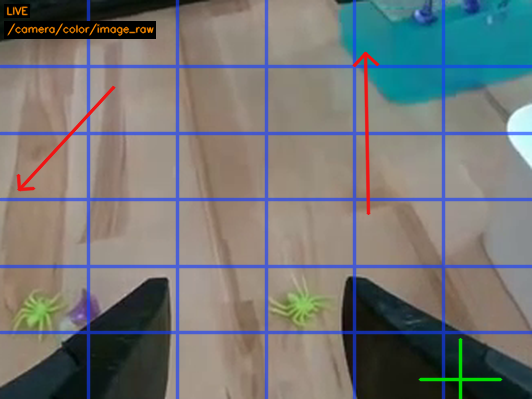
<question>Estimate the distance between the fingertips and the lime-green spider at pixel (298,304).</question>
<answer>18.3 cm</answer>
